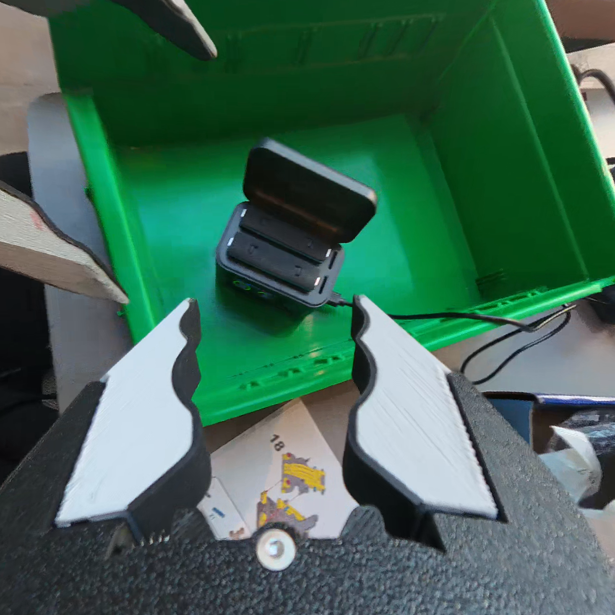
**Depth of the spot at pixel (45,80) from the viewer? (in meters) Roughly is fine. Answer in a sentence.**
From where the picture was taken, the spot at pixel (45,80) is about 0.91 meters away.

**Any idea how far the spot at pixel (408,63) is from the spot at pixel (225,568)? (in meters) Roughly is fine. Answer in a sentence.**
The 3D distance between the spot at pixel (408,63) and the spot at pixel (225,568) comes to 0.33 meters.

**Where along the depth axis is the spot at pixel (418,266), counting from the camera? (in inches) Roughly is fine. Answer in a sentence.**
The spot at pixel (418,266) appears at a camera distance of 12 inches.

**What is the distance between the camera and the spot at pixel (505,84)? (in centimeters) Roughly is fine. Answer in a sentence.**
The distance from the camera to the spot at pixel (505,84) is 26 centimeters.

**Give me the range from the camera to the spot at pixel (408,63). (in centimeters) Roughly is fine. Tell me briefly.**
The spot at pixel (408,63) sits 28 centimeters from the camera.

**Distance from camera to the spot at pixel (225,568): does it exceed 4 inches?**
No.

